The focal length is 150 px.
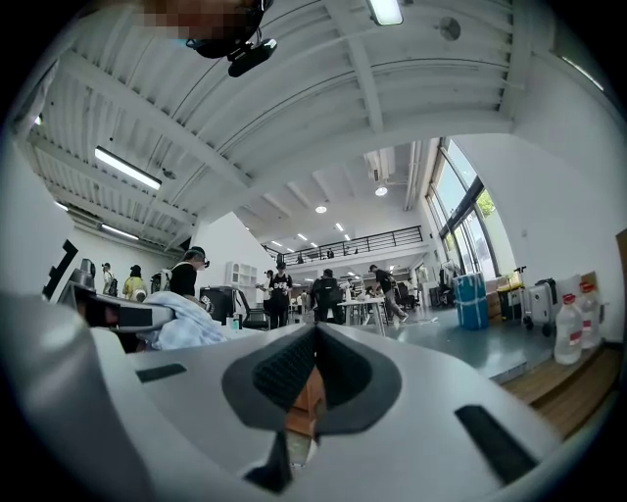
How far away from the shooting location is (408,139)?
1313 mm

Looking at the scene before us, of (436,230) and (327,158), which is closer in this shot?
(327,158)

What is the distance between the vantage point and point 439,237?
4934 mm

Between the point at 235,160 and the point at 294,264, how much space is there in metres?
5.39

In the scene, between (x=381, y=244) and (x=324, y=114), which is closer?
(x=324, y=114)

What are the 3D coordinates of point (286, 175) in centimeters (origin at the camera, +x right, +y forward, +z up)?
(-40.8, 185.5, 100.5)

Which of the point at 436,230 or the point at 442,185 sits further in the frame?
the point at 436,230

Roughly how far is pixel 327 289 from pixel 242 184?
223.3cm

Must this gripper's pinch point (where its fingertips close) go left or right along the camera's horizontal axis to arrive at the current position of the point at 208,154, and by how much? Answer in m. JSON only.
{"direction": "left", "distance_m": 1.387}

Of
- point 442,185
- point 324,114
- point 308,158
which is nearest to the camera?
point 324,114

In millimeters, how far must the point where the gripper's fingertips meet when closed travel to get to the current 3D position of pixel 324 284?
2580

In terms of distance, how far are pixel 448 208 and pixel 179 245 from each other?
29.564 feet

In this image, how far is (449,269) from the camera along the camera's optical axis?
153.85 inches

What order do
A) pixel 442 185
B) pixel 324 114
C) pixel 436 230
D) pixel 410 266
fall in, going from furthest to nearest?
pixel 410 266 → pixel 436 230 → pixel 442 185 → pixel 324 114

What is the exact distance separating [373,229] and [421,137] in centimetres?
506.1

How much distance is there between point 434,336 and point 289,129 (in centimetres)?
373.9

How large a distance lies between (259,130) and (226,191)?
4.441 feet

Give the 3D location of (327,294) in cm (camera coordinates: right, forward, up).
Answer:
(19.4, 255.5, -78.5)

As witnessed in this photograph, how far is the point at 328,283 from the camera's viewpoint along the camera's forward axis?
260.3 cm

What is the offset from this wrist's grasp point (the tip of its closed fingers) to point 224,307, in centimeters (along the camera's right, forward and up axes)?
(-169.1, 227.4, -100.1)

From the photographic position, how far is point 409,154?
13.937 ft

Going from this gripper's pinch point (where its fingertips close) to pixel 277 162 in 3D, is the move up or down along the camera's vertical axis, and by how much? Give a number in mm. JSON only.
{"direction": "up", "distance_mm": 1321}

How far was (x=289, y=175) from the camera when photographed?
6.093 ft

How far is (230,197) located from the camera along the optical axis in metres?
2.31

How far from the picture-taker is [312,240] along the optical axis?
668.8 cm

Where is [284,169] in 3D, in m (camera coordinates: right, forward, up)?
(-0.440, 1.854, 1.113)

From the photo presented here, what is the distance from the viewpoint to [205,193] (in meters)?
2.27
